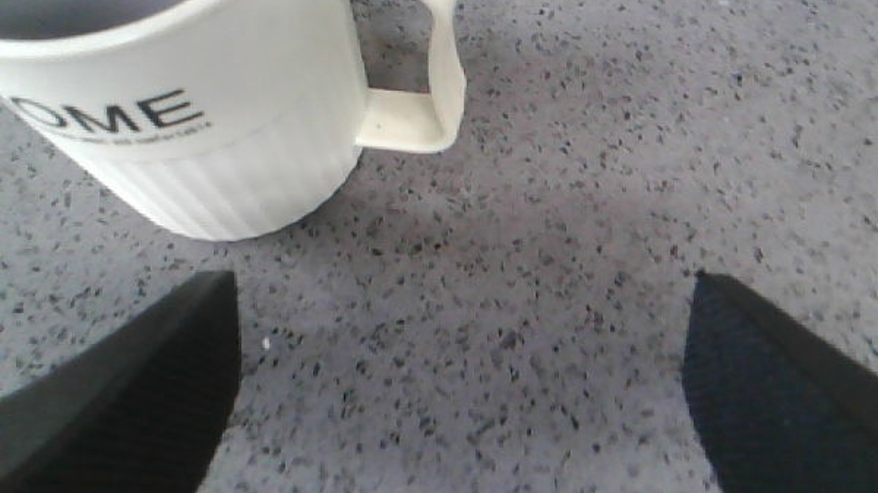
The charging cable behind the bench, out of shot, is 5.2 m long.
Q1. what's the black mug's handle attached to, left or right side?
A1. The mug is white, not black, and its handle is on the right side as seen here.

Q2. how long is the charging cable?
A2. The charging cable is 5.2 m long.

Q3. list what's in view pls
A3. A mug, a speckled surface, and two dark gripper fingers at the bottom corners.

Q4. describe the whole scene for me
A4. A pale mug with dark lettering sits at the upper left on a grey speckled surface, partly cut off by the frame. Two dark, blurry gripper fingers reach in from the lower corners. The rest of the surface is mostly clear, apart from a tiny white speck.

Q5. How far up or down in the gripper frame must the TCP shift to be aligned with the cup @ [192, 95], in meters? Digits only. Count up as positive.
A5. 0.033

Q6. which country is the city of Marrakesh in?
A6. Marrakesh is in Morocco.

